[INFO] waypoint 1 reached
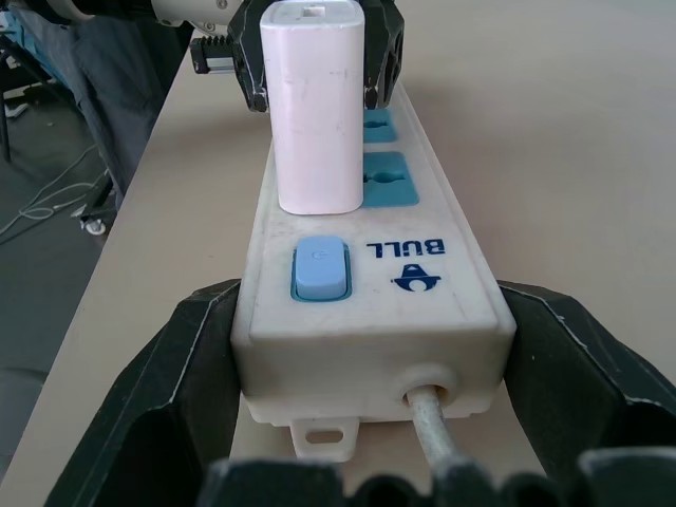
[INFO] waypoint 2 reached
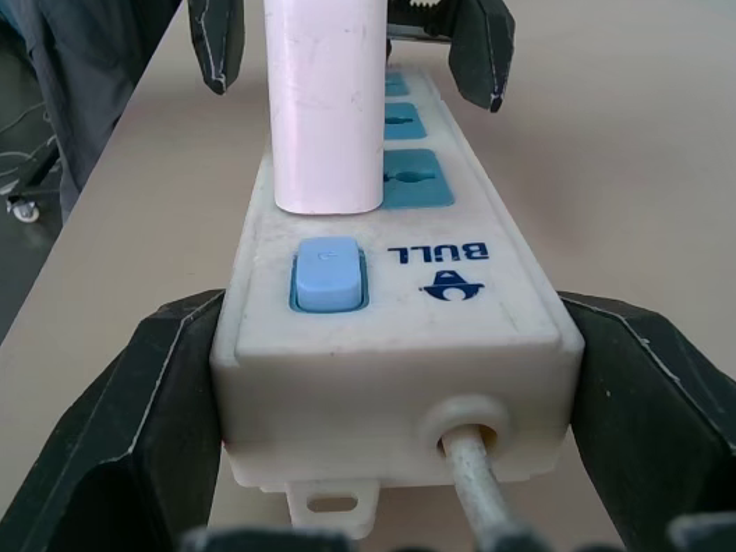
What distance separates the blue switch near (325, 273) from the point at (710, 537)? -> Around 5.8 cm.
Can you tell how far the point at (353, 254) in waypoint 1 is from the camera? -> Around 9.7 cm.
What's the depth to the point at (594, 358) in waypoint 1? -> Around 6.2 cm.
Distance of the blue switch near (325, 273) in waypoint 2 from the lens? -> Around 8.9 cm.
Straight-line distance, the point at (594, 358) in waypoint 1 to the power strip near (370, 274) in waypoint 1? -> Around 4.4 cm.
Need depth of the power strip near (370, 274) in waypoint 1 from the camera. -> Around 9.1 cm.
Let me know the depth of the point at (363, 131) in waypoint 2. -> Around 10.4 cm.
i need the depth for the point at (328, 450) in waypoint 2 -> Around 8.9 cm.
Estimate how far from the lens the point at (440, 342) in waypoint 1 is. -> Around 8.0 cm.
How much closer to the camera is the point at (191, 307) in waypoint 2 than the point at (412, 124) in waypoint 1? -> 6.5 cm.
